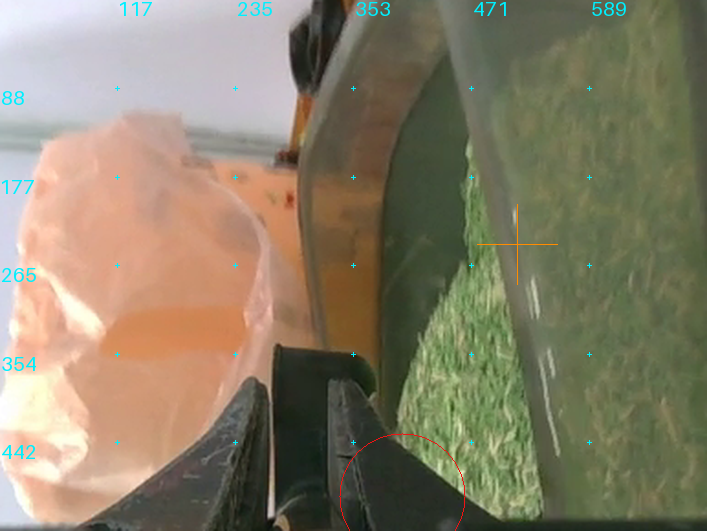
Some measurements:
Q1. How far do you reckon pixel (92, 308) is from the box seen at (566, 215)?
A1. around 23.7 cm

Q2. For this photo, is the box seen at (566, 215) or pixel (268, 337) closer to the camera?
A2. the box seen at (566, 215)

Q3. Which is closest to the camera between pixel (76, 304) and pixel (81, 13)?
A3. pixel (76, 304)

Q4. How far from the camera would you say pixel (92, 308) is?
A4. around 31.8 cm

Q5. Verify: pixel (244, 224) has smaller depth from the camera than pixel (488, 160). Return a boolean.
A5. false

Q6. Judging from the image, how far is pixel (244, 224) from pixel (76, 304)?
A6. around 9.0 cm

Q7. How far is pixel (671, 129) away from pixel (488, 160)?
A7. around 3.7 cm

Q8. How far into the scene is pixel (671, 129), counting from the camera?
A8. around 14.9 cm

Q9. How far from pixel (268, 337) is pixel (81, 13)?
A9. around 58.3 cm

